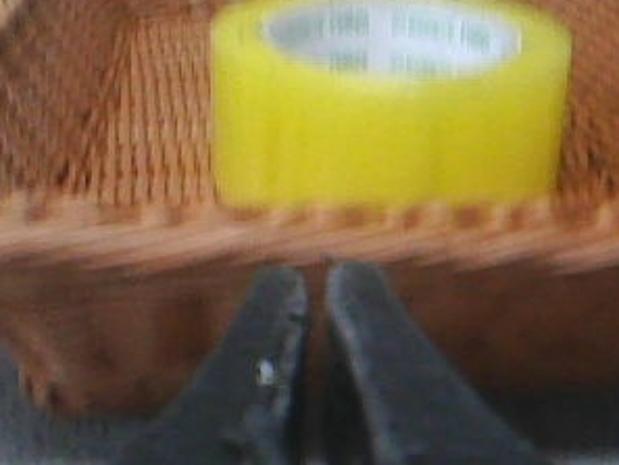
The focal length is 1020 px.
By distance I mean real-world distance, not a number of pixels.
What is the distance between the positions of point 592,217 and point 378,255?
0.044 metres

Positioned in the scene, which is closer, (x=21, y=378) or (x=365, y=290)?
(x=365, y=290)

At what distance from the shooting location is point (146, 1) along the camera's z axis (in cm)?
48.6

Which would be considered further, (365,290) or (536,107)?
(536,107)

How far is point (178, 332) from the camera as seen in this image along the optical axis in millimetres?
225

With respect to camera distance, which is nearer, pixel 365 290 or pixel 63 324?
pixel 365 290

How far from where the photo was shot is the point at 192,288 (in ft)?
0.682

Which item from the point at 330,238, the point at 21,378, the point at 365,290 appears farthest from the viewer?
the point at 21,378

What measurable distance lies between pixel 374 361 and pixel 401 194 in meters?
0.195

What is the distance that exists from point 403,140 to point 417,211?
0.236 ft

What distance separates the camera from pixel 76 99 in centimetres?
36.0

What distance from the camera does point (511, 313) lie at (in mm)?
225

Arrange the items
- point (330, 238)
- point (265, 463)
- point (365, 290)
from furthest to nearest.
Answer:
1. point (330, 238)
2. point (365, 290)
3. point (265, 463)

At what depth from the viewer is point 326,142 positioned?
27.9 cm

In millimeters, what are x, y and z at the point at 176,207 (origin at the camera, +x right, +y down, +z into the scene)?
(-26, -5, 204)

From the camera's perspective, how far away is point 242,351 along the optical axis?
91mm

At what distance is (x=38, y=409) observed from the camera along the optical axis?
0.830 ft

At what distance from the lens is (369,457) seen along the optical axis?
79 millimetres

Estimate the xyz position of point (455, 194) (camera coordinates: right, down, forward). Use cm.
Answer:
(4.0, -1.0, 28.4)

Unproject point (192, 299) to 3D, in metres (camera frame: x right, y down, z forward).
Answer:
(-0.024, 0.013, 0.213)

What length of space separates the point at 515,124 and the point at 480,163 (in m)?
0.015

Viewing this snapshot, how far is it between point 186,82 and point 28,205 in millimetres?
221
